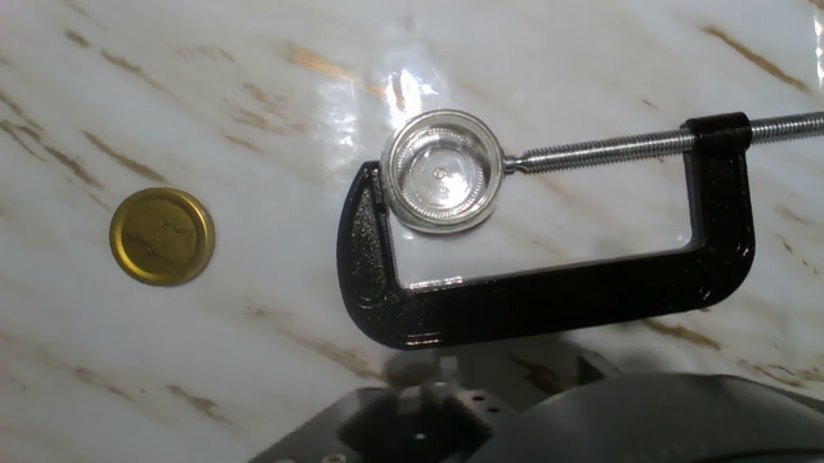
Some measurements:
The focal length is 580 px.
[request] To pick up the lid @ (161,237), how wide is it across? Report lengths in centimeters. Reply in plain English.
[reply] Edge to edge, the lid @ (161,237) spans 7 cm.
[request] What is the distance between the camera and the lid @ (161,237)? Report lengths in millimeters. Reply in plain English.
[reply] The distance between the lens and the lid @ (161,237) is 418 mm.
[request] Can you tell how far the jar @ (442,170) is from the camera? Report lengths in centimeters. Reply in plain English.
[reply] The distance between the lens and the jar @ (442,170) is 43 cm.
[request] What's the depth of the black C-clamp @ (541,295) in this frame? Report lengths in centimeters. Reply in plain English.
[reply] The camera is separated from the black C-clamp @ (541,295) by 42 cm.
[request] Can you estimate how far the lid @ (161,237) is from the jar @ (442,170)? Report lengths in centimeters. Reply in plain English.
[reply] The segment joining the jar @ (442,170) and the lid @ (161,237) has a length of 21 cm.
